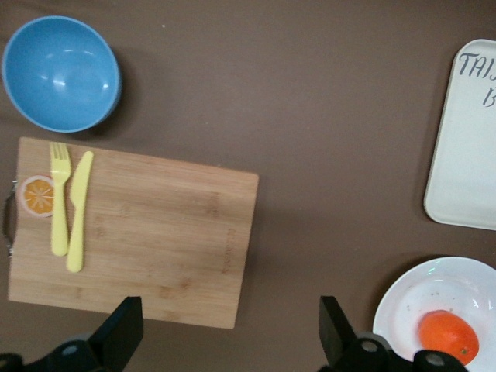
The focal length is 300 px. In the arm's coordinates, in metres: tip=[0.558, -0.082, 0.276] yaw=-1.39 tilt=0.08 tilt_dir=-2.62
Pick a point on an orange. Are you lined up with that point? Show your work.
Orange: pixel (449, 335)
Going straight down, the gripper lands at: (238, 202)
Offset right in the image ~ 0.297 m
Offset up in the image ~ -0.196 m
Image right, in the arm's axes = (cos(yaw), sin(yaw)) = (cos(-1.39), sin(-1.39)) = (0.180, -0.984)
Image up, in the arm's axes = (-sin(yaw), cos(yaw)) = (0.984, 0.180)
Move = offset right * image right + offset up * image up = 0.297 * (0.180, -0.984) + (-0.196) * (0.984, 0.180) = (-0.139, -0.328) m
Goal = tip + move = (0.558, -0.082) + (-0.139, -0.328) = (0.419, -0.410) m
Distance to move = sqrt((-0.139)**2 + (-0.328)**2) = 0.356 m
Lined up (within 0.02 m)? 0.356 >= 0.02, so no
